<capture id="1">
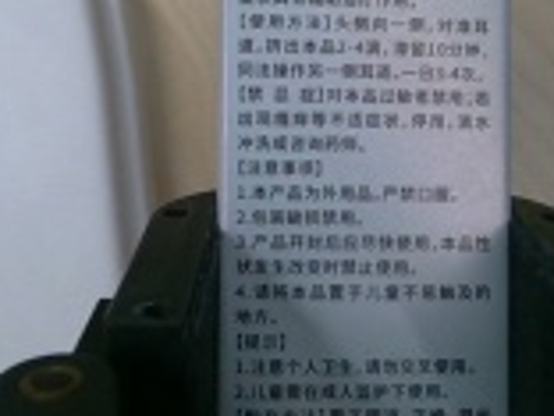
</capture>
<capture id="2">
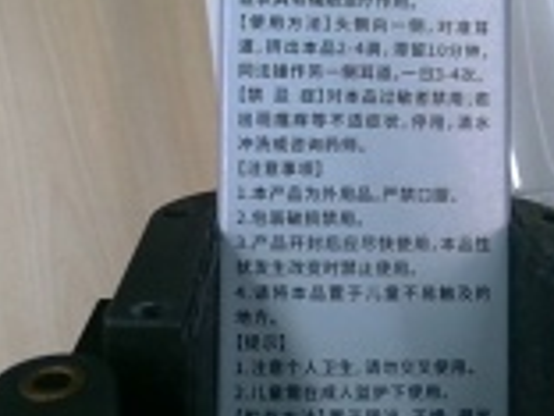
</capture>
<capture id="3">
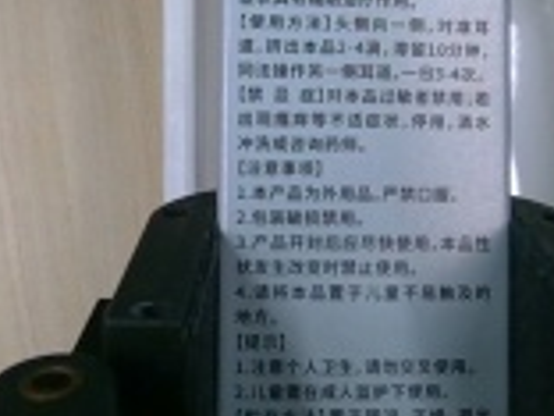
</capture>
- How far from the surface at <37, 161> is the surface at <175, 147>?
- Around 14.9 cm, point to point.
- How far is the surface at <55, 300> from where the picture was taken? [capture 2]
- About 34.7 cm from the camera.
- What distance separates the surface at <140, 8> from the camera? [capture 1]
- Close to 20.8 cm.
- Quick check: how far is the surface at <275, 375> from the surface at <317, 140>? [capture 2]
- Looks like 2.7 cm.
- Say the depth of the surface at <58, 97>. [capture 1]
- 17.6 cm from the camera.
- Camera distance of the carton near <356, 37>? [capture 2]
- Somewhere near 9.1 cm.
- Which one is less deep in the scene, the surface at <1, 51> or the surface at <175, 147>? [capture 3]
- The surface at <175, 147> is nearer.
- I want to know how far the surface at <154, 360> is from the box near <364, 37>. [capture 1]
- About 3.8 cm, straight-line.
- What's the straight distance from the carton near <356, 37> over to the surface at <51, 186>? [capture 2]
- I get 28.9 cm.
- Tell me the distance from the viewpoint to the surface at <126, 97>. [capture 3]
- 30.6 cm from the camera.
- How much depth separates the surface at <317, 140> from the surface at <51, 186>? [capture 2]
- The surface at <51, 186> is farther by 26.6 cm.
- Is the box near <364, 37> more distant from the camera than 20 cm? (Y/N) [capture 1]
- N
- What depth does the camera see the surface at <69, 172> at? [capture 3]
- Its depth is about 30.3 cm.
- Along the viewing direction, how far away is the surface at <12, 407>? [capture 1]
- Estimated at 6.4 cm.
